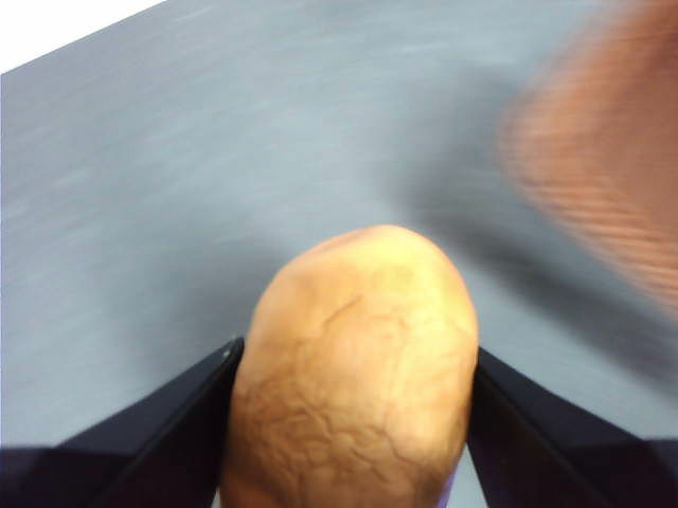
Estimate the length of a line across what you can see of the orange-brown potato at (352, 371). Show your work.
Actual size: about 4.8 cm
Edges: (243, 358), (471, 387)
Size in pixels = sqrt((471 - 243)^2 + (387 - 358)^2) = 230 px
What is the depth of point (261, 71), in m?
0.569
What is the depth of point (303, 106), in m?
0.542
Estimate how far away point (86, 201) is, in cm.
48.3
